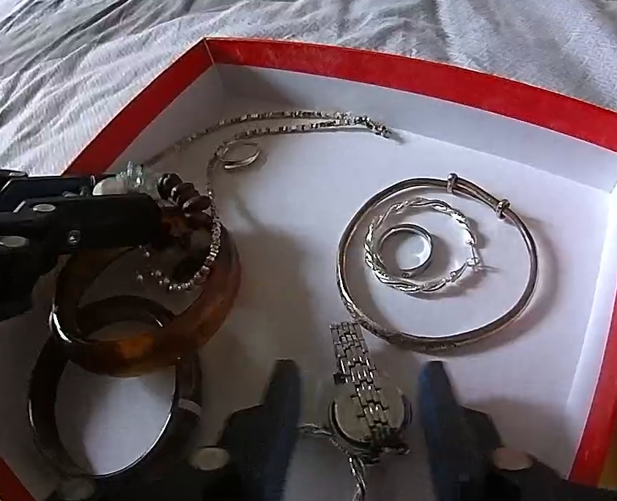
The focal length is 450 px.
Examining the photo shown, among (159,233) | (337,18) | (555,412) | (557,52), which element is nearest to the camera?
(555,412)

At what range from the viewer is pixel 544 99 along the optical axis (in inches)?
5.46

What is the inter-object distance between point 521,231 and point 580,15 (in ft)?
0.610

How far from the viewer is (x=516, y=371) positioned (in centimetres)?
12.2

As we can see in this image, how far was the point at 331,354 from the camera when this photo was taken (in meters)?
0.139

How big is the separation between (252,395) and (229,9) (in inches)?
11.20

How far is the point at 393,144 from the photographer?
18.4 cm

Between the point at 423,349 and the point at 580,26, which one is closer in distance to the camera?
the point at 423,349

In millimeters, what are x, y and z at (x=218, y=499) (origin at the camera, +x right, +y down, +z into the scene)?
(-16, 42, 68)

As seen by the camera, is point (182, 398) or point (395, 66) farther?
point (395, 66)

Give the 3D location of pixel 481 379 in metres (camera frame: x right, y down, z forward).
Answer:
(0.051, 0.039, 0.124)

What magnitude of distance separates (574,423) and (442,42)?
0.664 feet

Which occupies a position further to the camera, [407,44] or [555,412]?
[407,44]

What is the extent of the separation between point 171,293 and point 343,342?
0.064 meters

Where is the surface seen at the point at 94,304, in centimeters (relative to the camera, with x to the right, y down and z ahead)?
(-7.8, 1.9, 15.1)

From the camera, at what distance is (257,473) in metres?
0.072

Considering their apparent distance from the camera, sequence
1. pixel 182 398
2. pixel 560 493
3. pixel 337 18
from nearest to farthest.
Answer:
pixel 560 493 < pixel 182 398 < pixel 337 18

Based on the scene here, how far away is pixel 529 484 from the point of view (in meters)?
0.061

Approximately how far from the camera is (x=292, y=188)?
7.16 inches

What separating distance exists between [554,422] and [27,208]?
168 mm

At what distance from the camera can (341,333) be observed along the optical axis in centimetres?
13.3

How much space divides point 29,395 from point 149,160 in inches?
4.53

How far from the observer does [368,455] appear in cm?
11.3
